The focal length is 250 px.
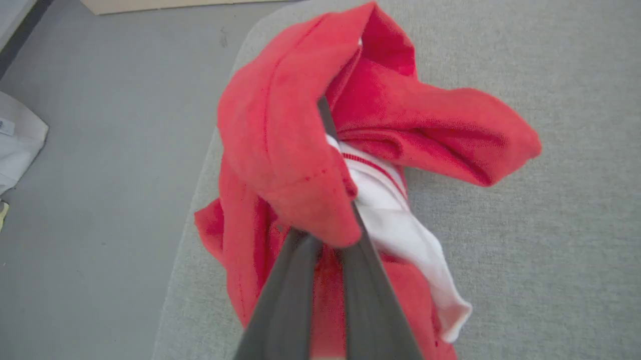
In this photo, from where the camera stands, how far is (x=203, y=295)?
0.564 feet

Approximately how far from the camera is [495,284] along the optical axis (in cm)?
12.9

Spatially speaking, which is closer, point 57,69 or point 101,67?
point 101,67

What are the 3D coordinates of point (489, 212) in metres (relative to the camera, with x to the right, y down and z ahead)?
(0.100, 0.024, 0.141)

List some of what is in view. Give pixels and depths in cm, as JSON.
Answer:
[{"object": "floor", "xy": [99, 149], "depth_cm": 72.3}]

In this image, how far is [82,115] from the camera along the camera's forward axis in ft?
2.63

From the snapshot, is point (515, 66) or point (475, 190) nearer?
point (475, 190)

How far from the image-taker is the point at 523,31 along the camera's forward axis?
17.8 cm

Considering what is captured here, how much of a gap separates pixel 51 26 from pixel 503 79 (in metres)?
1.77

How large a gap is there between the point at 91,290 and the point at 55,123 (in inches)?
26.01

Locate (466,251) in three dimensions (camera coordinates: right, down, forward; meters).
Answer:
(0.084, 0.046, 0.137)

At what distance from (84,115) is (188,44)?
44.3 centimetres

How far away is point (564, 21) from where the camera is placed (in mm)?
174

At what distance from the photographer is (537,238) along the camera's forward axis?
131 mm

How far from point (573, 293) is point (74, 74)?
136.2 centimetres

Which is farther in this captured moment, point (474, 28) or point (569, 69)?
point (474, 28)

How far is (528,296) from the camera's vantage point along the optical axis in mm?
124

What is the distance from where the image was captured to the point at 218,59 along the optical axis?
0.71m
